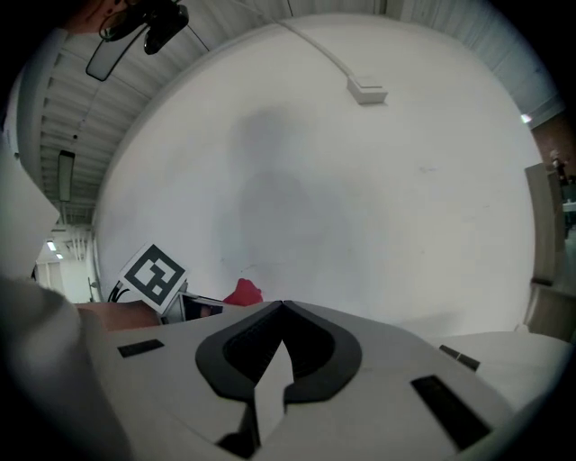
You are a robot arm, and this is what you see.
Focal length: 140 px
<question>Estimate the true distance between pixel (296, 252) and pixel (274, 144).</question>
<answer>27.1cm</answer>
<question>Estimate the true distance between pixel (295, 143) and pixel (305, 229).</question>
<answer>20.8cm</answer>
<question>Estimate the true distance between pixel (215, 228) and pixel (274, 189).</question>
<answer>19.3cm</answer>
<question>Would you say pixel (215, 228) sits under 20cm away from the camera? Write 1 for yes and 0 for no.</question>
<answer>0</answer>
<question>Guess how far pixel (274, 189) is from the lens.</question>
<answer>30.7cm</answer>
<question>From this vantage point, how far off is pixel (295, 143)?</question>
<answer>29.5cm</answer>
